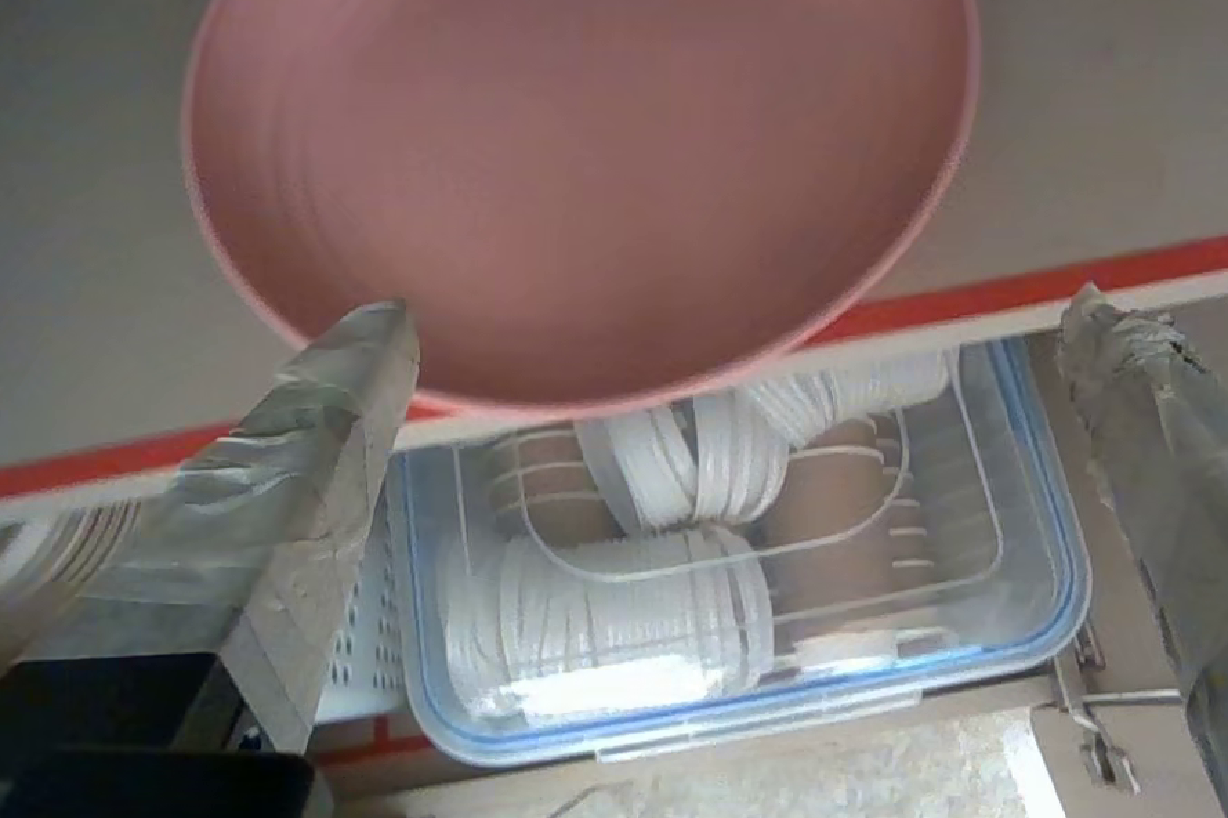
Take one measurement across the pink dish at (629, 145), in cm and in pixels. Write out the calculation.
True span: about 19.4 cm
Endpoints: (184, 145), (963, 145)
Span in the image = 963 - 184 = 779 px
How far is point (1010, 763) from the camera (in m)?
0.64
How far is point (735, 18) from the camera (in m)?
0.26
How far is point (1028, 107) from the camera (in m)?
0.24
